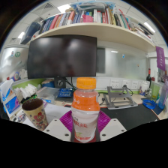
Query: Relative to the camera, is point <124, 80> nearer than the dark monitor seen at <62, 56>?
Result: No
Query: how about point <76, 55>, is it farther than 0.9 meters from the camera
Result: No
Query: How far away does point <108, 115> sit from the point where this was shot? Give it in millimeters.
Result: About 279 millimeters from the camera.
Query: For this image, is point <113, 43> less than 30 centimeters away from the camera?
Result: No
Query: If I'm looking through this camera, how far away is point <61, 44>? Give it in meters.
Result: I'd say 0.376 meters.
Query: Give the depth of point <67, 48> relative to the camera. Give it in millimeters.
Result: The depth is 396 millimeters.
